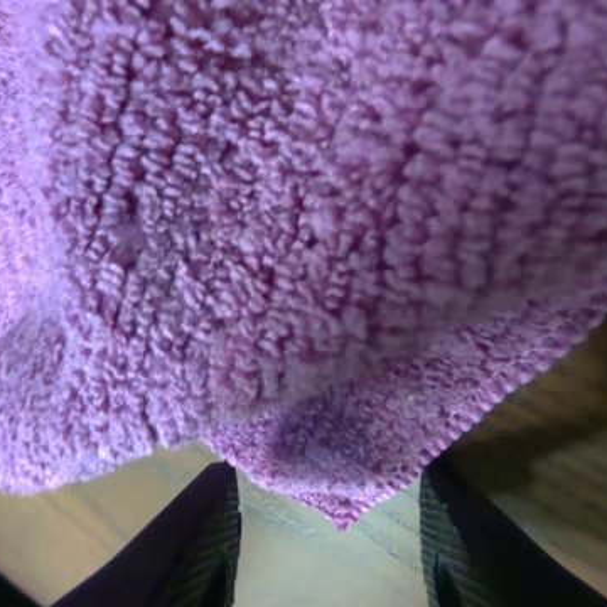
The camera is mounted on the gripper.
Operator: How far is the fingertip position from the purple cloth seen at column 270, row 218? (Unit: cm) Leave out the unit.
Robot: 5.5
